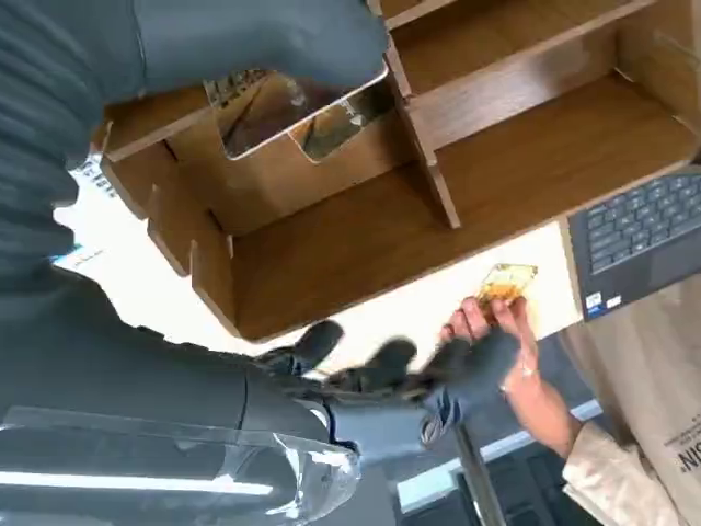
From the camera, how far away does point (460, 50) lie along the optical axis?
6.69 inches

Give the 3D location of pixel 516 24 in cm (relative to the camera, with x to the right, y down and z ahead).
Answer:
(6.0, -8.7, 16.7)

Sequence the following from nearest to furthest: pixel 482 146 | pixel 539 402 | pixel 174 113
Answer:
pixel 174 113, pixel 482 146, pixel 539 402

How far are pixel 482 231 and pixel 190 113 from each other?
116 millimetres

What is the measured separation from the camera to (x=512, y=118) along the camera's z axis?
222mm

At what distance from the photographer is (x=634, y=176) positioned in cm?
17.4

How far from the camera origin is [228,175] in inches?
9.01

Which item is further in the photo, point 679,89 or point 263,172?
point 263,172

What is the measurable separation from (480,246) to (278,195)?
106 millimetres

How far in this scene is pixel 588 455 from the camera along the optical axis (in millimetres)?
621

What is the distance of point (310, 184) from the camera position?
240 mm

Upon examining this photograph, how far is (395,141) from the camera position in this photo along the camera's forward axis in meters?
0.228

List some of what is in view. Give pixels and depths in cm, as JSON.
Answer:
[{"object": "card", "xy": [292, 110], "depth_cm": 14.7}]

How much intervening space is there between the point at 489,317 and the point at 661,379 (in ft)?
1.231

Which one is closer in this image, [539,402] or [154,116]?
[154,116]

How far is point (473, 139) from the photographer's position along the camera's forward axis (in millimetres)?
224

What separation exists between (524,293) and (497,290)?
0.039 m

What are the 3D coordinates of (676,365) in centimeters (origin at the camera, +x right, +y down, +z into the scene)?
(47.2, 14.9, 64.3)
